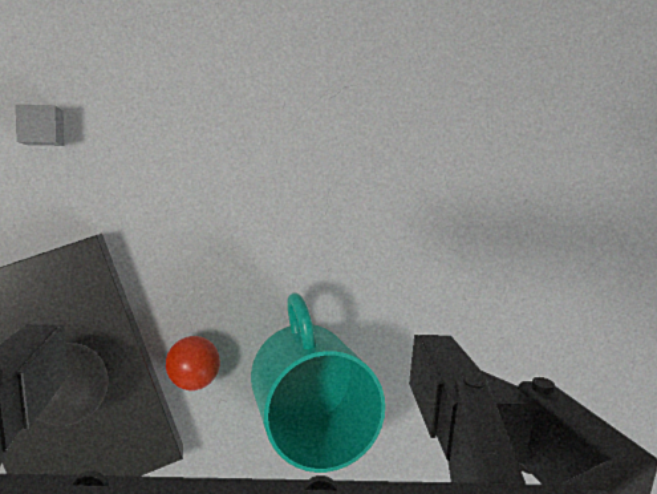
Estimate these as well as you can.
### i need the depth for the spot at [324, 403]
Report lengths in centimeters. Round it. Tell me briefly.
In camera coordinates, the spot at [324, 403] has a depth of 48 cm.

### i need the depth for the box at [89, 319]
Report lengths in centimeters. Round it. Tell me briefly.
In camera coordinates, the box at [89, 319] has a depth of 41 cm.

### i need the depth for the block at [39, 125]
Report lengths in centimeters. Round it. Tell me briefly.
In camera coordinates, the block at [39, 125] has a depth of 39 cm.

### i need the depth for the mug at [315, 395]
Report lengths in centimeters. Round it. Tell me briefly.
In camera coordinates, the mug at [315, 395] has a depth of 48 cm.

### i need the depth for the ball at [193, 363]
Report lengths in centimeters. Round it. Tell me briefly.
In camera coordinates, the ball at [193, 363] has a depth of 41 cm.

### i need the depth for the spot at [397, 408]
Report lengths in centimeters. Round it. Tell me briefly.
In camera coordinates, the spot at [397, 408] has a depth of 51 cm.

